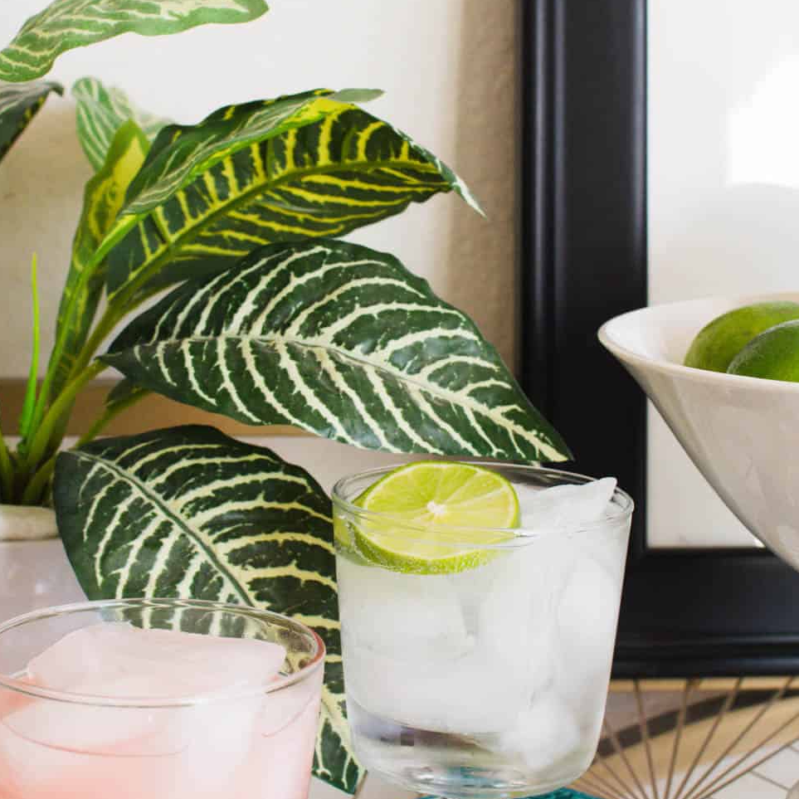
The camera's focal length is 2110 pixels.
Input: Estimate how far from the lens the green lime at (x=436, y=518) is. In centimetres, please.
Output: 59.1
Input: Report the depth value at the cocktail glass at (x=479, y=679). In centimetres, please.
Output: 58.4
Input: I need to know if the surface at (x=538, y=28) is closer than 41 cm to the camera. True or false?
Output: False
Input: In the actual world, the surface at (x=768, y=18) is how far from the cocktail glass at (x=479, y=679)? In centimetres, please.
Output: 31.6
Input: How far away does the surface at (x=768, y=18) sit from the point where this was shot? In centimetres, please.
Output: 78.5
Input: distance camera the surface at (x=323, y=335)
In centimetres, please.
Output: 66.7
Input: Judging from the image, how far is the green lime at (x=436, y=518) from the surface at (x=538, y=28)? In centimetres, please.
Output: 25.5
